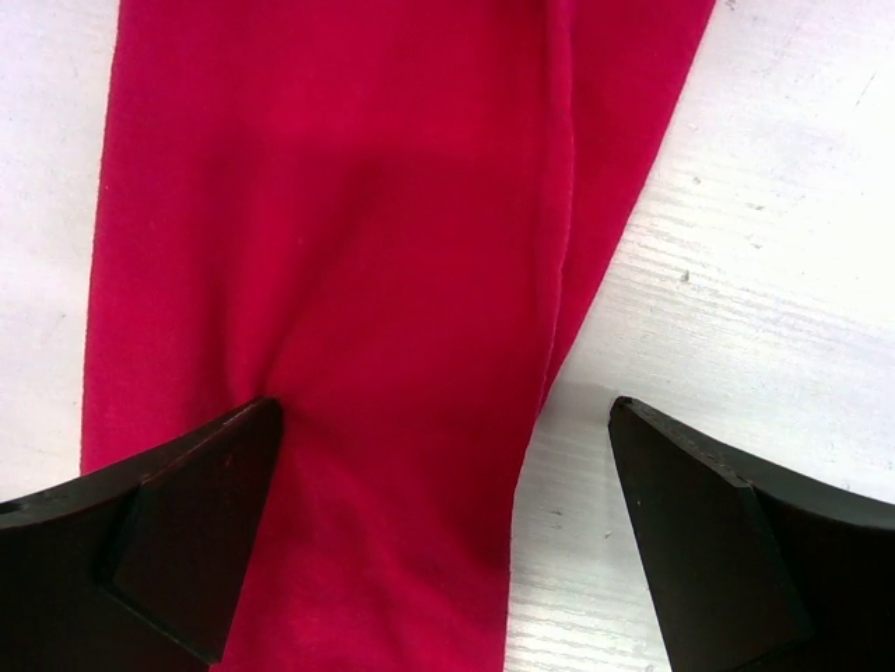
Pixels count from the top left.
Along the gripper's pointing direction, would the cloth near x=368, y=202 lie beyond a 6 centimetres advance? Reply YES or NO. NO
For alignment with the cloth near x=368, y=202, what lateral step should the arm take (centimeters)? Number only. Positive means left. 1.9
